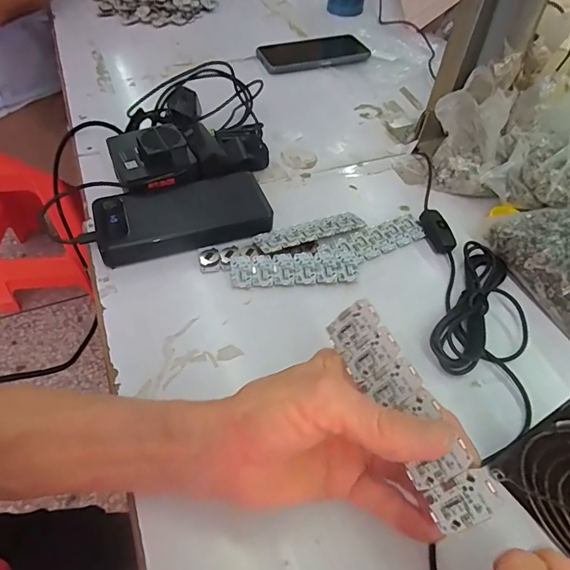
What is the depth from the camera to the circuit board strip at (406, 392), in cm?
20.4
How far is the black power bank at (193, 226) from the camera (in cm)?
40.4
